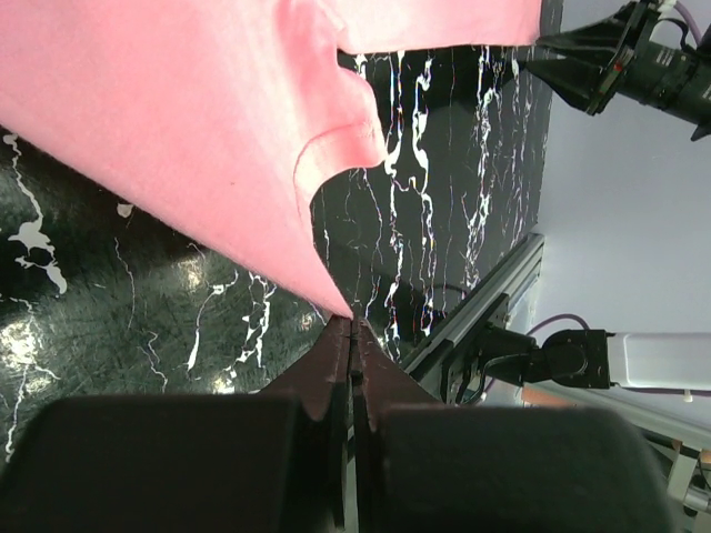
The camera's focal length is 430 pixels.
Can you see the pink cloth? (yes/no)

Yes.

